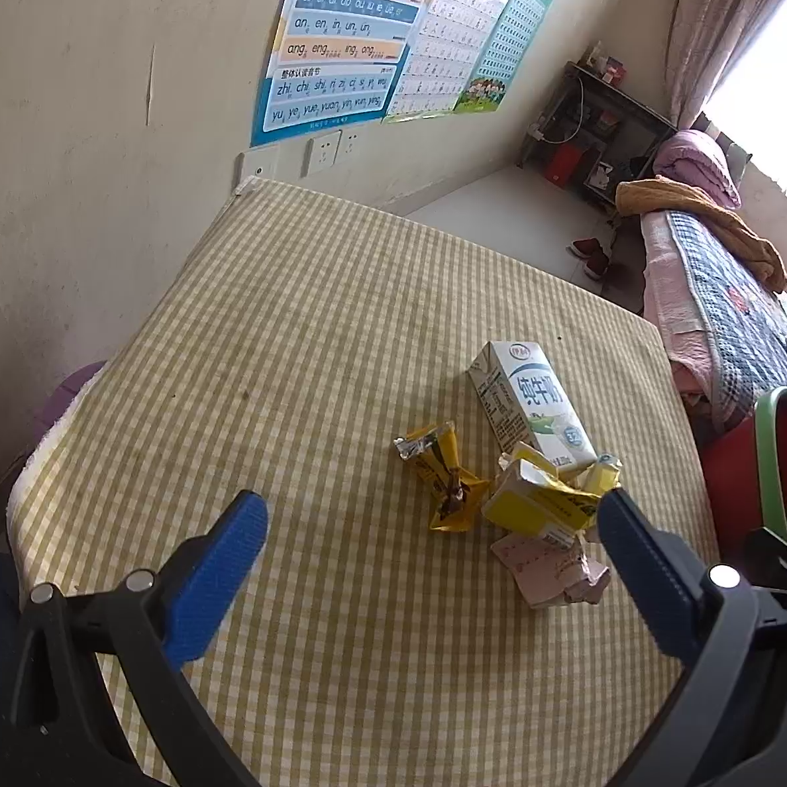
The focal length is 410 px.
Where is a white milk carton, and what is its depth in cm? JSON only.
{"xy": [529, 404], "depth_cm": 27.8}
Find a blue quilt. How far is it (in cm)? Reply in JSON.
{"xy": [748, 313], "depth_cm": 70.7}
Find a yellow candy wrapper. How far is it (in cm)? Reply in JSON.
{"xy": [444, 471], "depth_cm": 23.3}
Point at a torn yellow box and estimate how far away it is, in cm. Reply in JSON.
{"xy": [544, 499], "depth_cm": 21.8}
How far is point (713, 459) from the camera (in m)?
0.38
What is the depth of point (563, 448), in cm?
26.5
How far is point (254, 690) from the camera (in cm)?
14.6
